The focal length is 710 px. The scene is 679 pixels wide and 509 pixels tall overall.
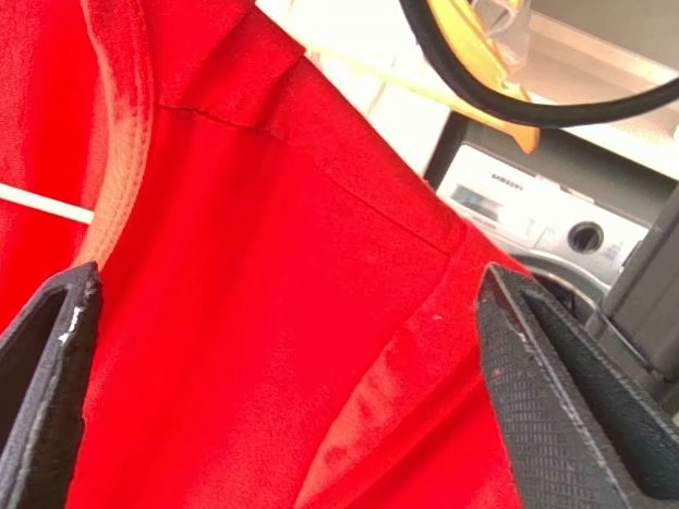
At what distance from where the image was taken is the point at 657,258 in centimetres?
38.5

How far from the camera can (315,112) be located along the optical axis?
0.231 m

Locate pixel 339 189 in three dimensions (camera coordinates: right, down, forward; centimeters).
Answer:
(-0.1, -2.1, 24.1)

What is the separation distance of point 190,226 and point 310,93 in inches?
2.25

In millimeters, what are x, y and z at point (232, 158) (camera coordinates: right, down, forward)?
(-35, -31, 230)

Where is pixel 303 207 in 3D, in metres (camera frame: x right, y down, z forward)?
(-0.013, -0.015, 0.243)

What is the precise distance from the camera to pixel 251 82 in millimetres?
222

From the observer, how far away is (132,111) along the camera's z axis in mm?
207

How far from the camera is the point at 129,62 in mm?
203

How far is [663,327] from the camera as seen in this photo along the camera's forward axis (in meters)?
0.384

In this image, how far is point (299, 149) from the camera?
236mm

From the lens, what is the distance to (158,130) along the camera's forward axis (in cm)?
21.6

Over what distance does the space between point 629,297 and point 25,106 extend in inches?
12.38

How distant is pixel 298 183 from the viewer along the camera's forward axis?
24.0 cm

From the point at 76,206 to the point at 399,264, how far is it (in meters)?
0.115

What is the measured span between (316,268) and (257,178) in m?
0.038
